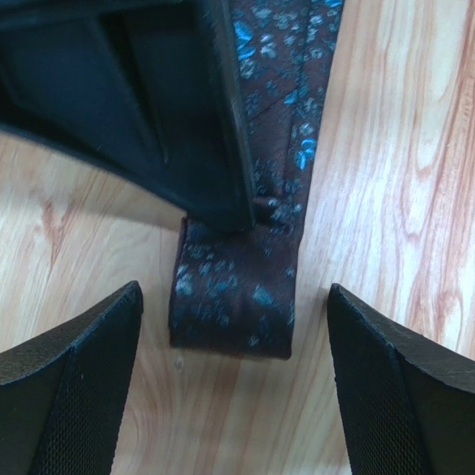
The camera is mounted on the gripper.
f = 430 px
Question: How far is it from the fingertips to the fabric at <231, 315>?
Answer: 0.7 inches.

